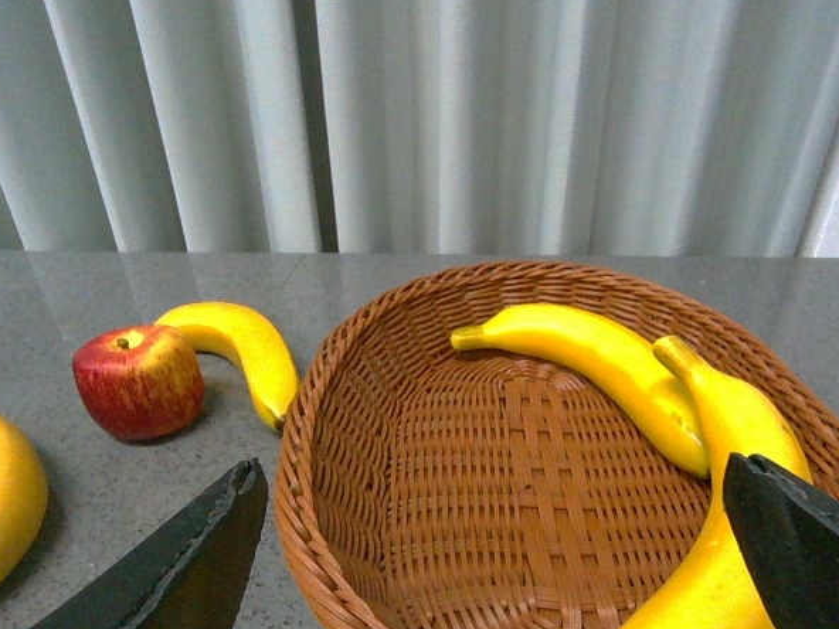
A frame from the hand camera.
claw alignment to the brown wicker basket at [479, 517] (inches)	0.6 right and 5.7 down
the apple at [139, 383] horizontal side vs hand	left
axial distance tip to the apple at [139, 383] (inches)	7.5
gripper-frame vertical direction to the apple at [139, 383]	down
